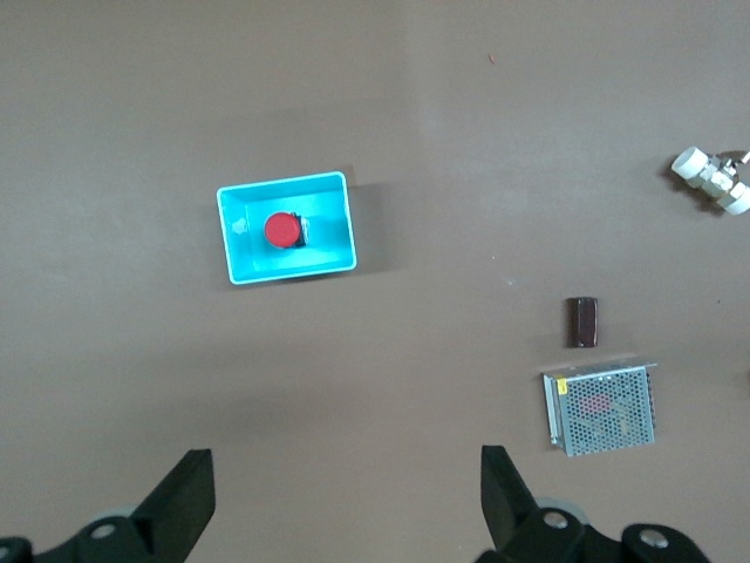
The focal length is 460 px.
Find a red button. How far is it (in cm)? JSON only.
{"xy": [283, 225], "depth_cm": 49.5}
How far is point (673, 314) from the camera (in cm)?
57.9
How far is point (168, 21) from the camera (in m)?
0.555
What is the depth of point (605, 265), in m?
0.575
